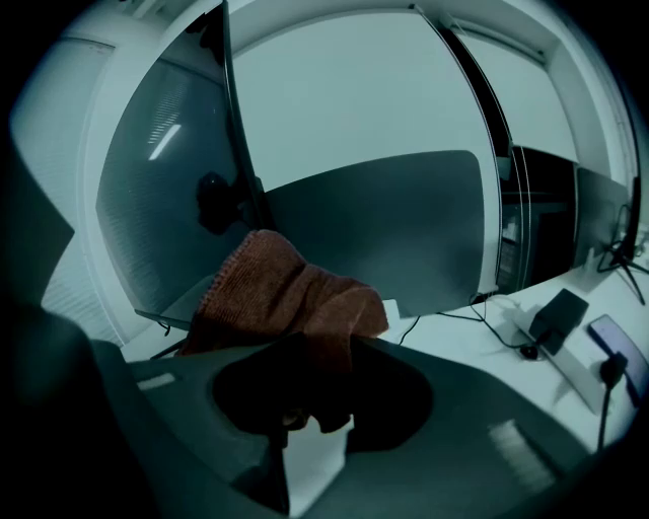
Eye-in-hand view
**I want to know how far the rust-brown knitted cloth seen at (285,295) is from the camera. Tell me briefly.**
Estimated at 9 cm.

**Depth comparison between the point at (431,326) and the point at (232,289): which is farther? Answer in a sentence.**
It would be the point at (431,326).

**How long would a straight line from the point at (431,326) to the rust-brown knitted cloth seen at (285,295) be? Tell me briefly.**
Straight line: 23 cm.

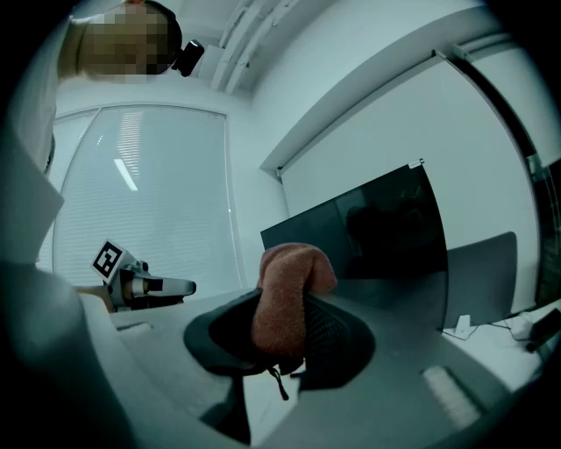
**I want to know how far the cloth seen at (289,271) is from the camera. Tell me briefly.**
Estimated at 10 cm.

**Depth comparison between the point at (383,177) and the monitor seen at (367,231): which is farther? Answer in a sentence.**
It would be the monitor seen at (367,231).

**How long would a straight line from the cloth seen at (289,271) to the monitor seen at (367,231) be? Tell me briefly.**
Straight line: 24 cm.

